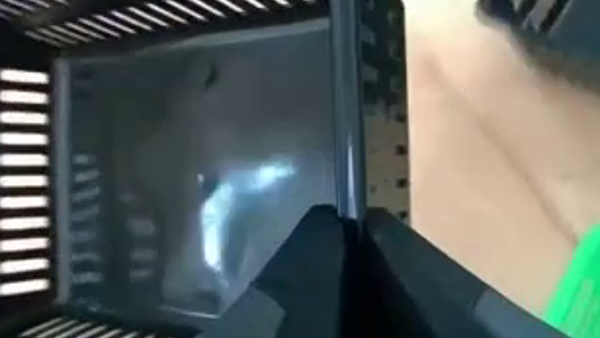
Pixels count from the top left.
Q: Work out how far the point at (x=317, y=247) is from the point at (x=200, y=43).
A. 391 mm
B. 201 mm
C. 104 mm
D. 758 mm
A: C
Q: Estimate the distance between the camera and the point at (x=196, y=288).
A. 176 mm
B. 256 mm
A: A
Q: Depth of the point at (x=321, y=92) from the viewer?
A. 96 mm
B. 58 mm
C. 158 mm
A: C
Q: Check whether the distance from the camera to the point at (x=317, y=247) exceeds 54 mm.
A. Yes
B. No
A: A
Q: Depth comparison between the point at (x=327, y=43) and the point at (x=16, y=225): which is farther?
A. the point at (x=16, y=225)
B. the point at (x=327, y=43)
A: A
